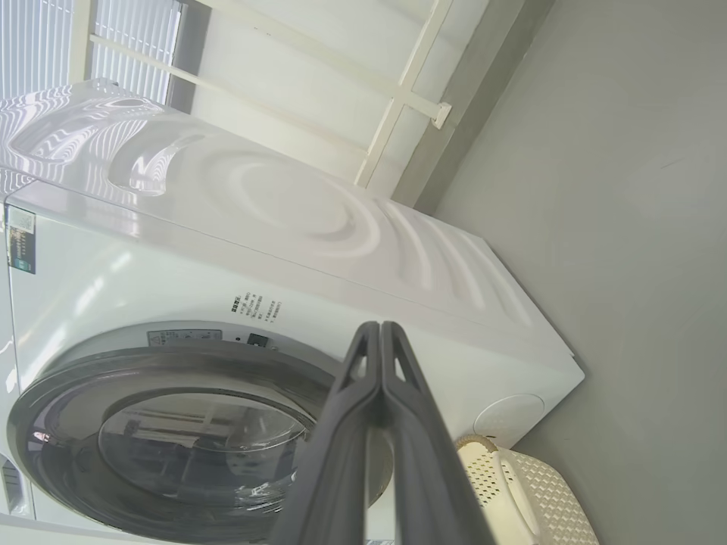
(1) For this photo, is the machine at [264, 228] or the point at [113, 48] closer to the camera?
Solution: the machine at [264, 228]
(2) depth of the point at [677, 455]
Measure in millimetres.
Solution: 391 mm
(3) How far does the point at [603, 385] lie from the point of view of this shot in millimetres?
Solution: 514 mm
